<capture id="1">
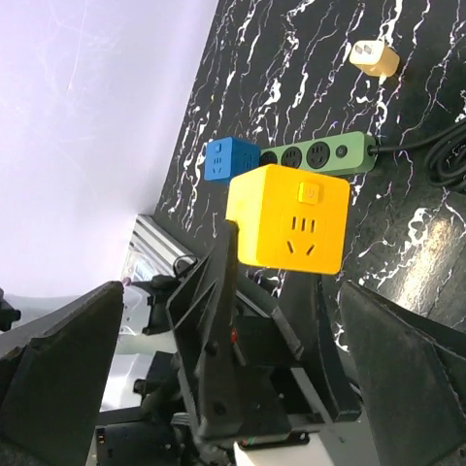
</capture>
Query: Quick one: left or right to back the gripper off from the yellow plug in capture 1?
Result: left
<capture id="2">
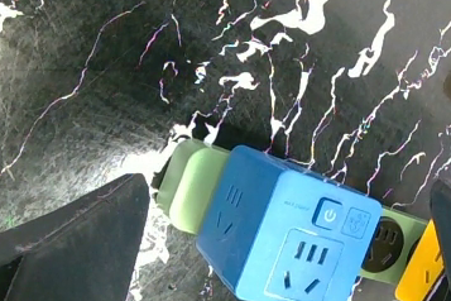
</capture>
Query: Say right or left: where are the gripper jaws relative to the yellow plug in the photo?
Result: left
